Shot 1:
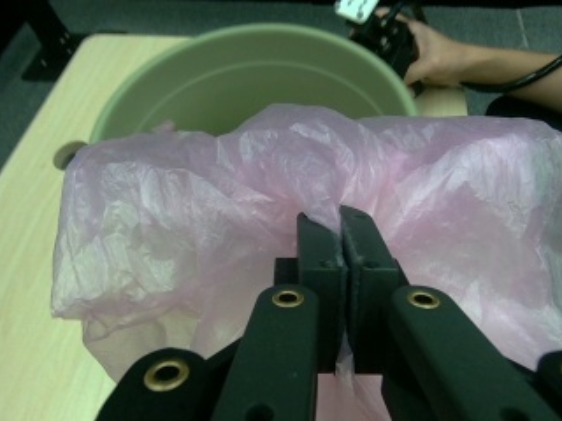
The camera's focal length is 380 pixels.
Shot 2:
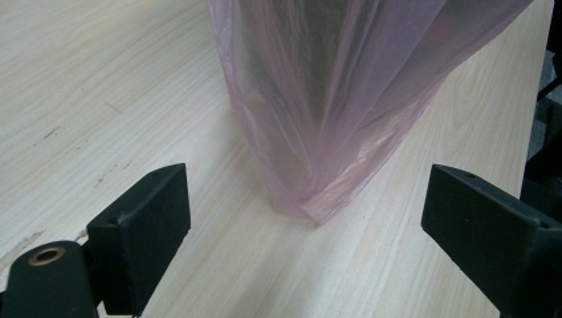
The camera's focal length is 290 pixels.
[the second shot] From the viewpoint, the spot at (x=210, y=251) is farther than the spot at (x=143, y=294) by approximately 12.2 cm.
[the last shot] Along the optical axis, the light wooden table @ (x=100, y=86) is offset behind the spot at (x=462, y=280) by 3.9 cm.
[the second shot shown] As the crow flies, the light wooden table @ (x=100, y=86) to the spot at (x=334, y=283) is 24.5 cm.
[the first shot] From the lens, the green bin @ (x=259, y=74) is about 32.5 cm away.
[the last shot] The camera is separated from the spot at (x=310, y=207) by 21.3 cm.
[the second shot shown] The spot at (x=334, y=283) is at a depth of 19.3 cm.
